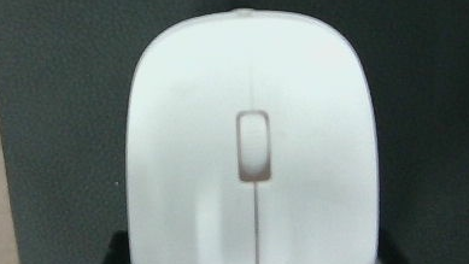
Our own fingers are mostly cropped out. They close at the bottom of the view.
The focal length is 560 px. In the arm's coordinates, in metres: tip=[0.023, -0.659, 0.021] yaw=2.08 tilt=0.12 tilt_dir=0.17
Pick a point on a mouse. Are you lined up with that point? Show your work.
Mouse: at (254, 171)
Spot straight below the gripper: (248, 258)
Gap right in the image ≈ 0.001 m
Gap up in the image ≈ 0.038 m
Image right, in the arm's axes = (cos(yaw), sin(yaw)) = (cos(2.08), sin(2.08)) = (-0.487, 0.873)
Image up, in the arm's axes = (-sin(yaw), cos(yaw)) = (-0.873, -0.487)
Move = gap right * image right + gap up * image up = 0.001 * (-0.487, 0.873) + 0.038 * (-0.873, -0.487) = (-0.034, -0.018) m
New position = tip + move = (0.023, -0.659) + (-0.034, -0.018) = (-0.011, -0.677) m
Distance to move = sqrt((-0.034)^2 + (-0.018)^2) = 0.038 m
Lined up (within 0.02 m)? 0.038 >= 0.02, so no
